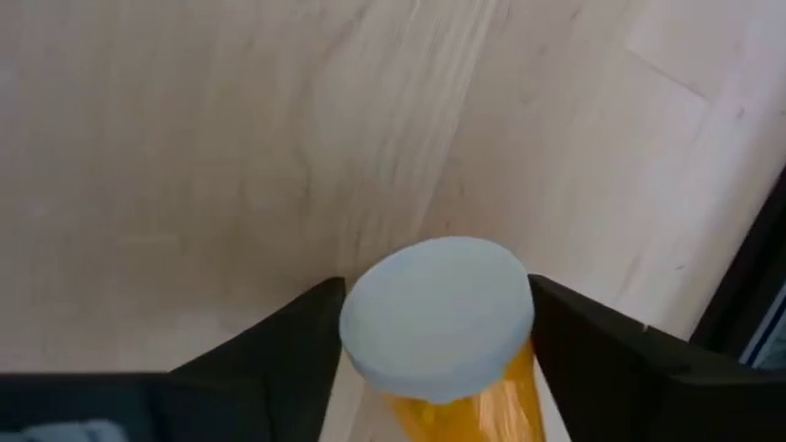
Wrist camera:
Measured side to side, is the white cap at (437, 313) larger than 0.89 in? (yes/no)
=> Yes.
